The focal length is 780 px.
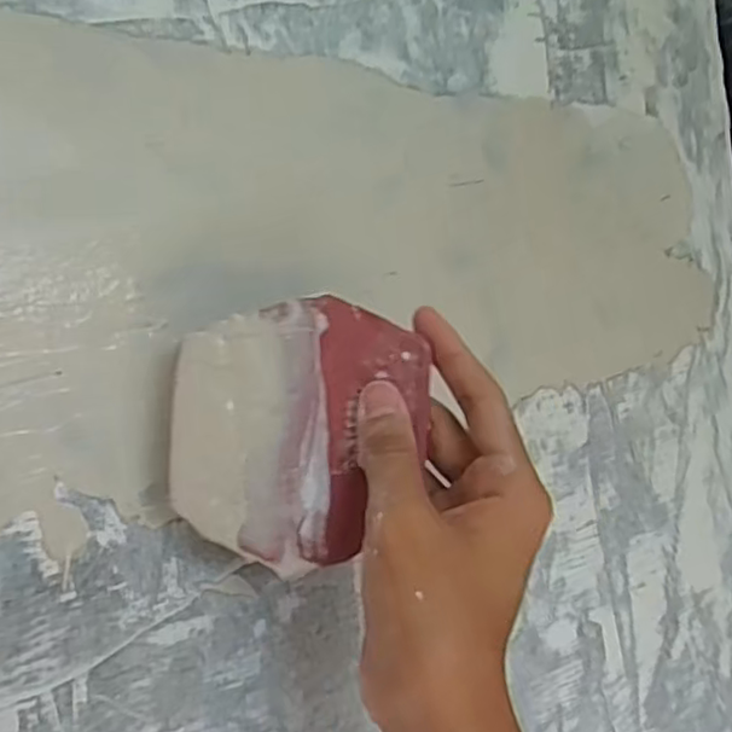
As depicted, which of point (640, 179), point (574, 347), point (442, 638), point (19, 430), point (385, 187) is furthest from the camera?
point (640, 179)

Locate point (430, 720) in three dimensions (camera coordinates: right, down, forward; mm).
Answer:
(20, 109, 239)

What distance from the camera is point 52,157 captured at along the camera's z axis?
0.283 metres

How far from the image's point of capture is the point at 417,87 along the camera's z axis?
1.276ft

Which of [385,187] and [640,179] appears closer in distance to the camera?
[385,187]

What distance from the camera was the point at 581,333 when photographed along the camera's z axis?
0.450m

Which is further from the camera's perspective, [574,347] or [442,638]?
[574,347]

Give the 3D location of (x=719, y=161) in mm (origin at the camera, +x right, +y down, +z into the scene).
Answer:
(243, -141, 538)

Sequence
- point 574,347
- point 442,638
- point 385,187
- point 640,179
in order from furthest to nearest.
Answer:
point 640,179 > point 574,347 > point 385,187 > point 442,638

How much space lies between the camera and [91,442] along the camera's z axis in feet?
0.944

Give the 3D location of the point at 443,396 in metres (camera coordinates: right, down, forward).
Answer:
(0.031, 0.012, 0.308)

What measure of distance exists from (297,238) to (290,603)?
0.516ft

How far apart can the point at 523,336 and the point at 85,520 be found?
243 mm

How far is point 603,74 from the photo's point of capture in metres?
0.473

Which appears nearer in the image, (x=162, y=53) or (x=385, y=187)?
(x=162, y=53)

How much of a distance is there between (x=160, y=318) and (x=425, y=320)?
104 millimetres

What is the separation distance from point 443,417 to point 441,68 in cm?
19.9

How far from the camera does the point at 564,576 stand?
1.396ft

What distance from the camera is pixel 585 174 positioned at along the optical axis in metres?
0.460

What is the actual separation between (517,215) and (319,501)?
0.698 ft

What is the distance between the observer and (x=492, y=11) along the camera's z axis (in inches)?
16.62

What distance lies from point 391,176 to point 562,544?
0.217 m

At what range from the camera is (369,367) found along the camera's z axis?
29.7 cm
